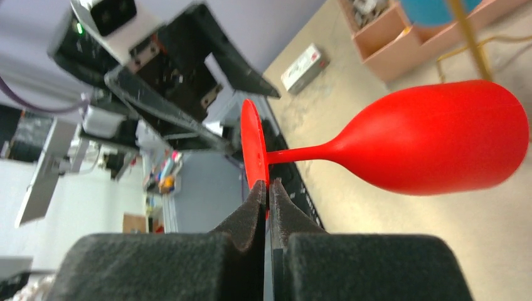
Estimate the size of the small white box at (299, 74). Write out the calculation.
Physical size ≈ 11.4 cm
Edge pixels: (286, 89), (321, 52)
Apparent size = √((321 - 286)² + (89 - 52)²) = 51 px
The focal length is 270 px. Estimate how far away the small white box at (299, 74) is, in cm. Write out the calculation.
Distance from the camera = focal length × physical size / apparent size = 270 × 11.4 / 51 = 60.4 cm
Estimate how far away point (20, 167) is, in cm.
233.4
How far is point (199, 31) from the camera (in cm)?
27.8
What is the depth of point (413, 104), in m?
0.170
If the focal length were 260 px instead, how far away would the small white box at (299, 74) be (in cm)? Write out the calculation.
Distance from the camera = focal length × physical size / apparent size = 260 × 11.4 / 51 = 58.1 cm
